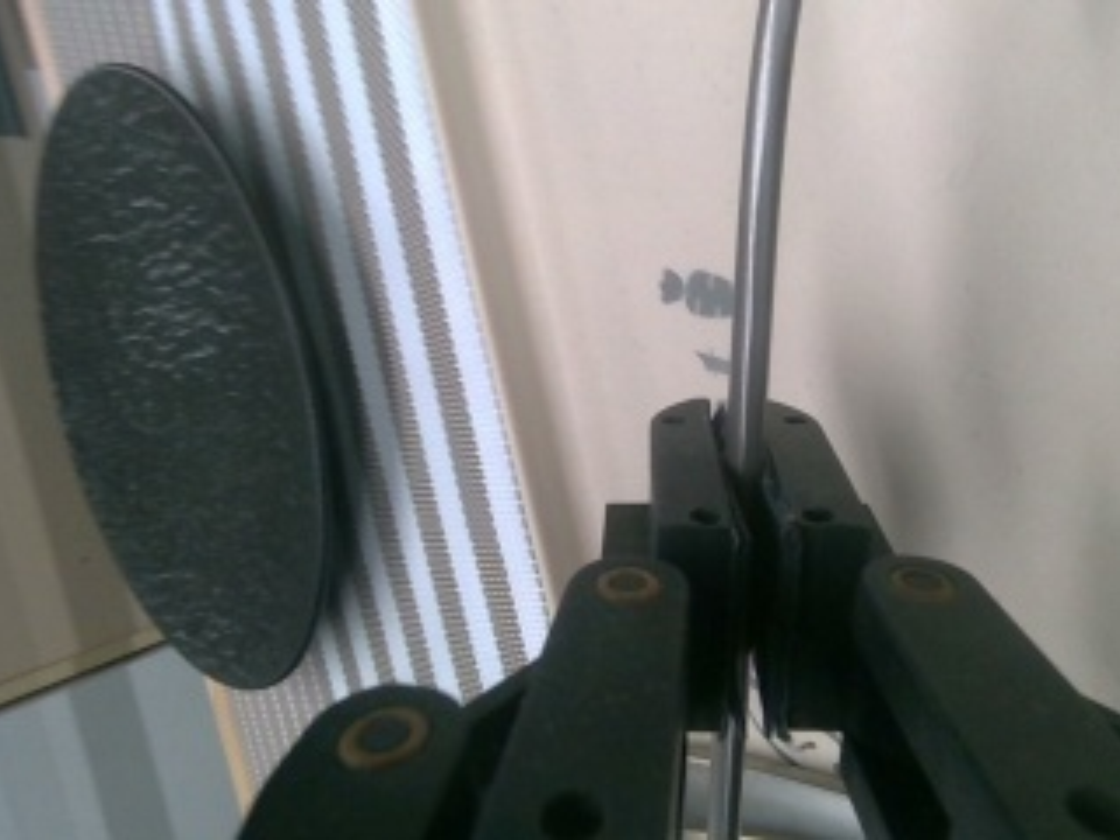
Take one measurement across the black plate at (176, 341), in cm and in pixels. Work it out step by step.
Physical size ≈ 19.8 cm
Edges: (91, 74), (276, 676)
Apparent size = √((276 - 91)² + (676 - 74)²) = 630 px
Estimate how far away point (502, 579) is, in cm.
19.6
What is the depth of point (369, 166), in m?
0.196
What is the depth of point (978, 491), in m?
0.117
